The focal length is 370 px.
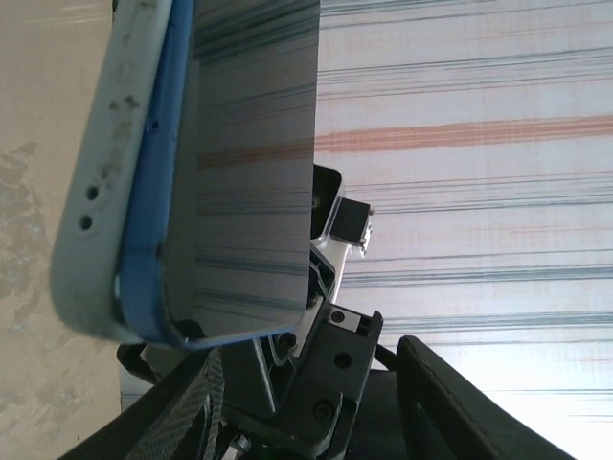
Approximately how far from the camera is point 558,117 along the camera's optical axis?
1.904 feet

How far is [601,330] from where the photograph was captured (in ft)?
1.85

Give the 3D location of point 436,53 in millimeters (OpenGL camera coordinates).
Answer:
(216, 282, -599)

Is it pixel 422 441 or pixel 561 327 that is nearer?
pixel 422 441

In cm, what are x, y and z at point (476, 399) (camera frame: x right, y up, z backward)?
(3.2, -3.2, -6.9)

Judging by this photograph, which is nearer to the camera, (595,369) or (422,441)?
(422,441)

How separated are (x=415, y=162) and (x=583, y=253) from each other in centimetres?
29.4

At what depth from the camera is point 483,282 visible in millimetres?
583

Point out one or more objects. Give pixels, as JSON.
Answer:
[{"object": "case", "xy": [101, 172]}]

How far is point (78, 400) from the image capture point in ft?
1.53

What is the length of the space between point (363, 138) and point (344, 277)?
227 millimetres

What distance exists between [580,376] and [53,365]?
0.73 meters

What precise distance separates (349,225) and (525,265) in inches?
19.77

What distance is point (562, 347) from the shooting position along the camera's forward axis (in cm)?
56.9

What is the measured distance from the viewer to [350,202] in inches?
7.95

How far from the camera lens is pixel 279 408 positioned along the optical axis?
0.13 m

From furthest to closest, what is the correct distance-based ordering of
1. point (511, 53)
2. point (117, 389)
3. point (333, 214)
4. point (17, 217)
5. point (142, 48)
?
1. point (511, 53)
2. point (117, 389)
3. point (17, 217)
4. point (333, 214)
5. point (142, 48)

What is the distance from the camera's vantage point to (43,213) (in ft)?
1.40
